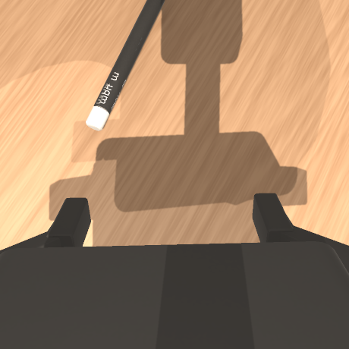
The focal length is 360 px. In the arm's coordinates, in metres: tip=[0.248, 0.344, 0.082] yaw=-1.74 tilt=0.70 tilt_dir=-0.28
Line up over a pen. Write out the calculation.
Pen: at (126, 59)
Spot straight below the gripper: (164, 217)
Error right in the picture ≈ -0.021 m
Error up in the picture ≈ 0.088 m
Picture right, in the arm's axes = (cos(yaw), sin(yaw)) = (cos(-1.74), sin(-1.74)) = (-0.168, -0.986)
Picture up, in the arm's axes = (-sin(yaw), cos(yaw)) = (0.986, -0.168)
Move = error right × picture right + error up × picture up = -0.021 × (-0.168, -0.986) + 0.088 × (0.986, -0.168) = (0.090, 0.006) m
New position = tip + move = (0.248, 0.344) + (0.090, 0.006) = (0.338, 0.350) m
Length of the move = √(0.090² + 0.006²) = 0.090 m
Lined up already (within 0.02 m)? 0.090 ≥ 0.02, so no
